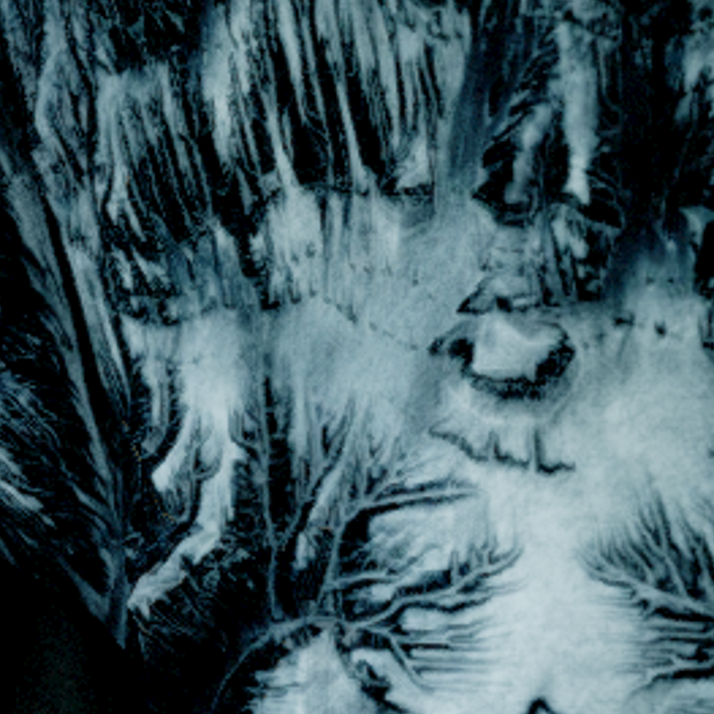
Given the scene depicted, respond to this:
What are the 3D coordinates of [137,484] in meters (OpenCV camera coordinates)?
(-0.33, 0.19, 1.25)

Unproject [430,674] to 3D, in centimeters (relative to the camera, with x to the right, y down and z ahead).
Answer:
(7, 32, 89)

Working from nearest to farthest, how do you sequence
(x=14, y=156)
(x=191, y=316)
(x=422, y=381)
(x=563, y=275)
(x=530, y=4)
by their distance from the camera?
(x=530, y=4) < (x=563, y=275) < (x=422, y=381) < (x=191, y=316) < (x=14, y=156)

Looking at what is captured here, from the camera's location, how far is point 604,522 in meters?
0.85

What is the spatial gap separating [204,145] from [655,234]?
0.47 metres

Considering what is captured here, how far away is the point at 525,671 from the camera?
32.8 inches

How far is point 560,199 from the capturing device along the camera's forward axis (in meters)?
0.78

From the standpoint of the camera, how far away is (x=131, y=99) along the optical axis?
95cm

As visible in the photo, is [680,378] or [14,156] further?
[14,156]

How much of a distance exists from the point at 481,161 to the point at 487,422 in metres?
0.25

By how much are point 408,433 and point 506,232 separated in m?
0.24

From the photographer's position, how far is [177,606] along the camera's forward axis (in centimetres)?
114

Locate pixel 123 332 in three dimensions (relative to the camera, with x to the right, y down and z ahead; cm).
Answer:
(-32, -3, 114)

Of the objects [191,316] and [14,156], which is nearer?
[191,316]

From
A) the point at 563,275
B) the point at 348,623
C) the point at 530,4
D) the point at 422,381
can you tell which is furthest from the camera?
the point at 348,623

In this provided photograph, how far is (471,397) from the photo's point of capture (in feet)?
2.88

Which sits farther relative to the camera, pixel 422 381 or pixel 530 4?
pixel 422 381

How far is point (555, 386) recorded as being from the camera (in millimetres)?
852

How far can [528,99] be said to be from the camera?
0.78 m

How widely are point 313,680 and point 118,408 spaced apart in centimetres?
47

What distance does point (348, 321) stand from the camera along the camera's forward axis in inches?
38.1

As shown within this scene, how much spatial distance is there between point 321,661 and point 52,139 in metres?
0.71

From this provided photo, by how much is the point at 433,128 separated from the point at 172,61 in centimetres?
30
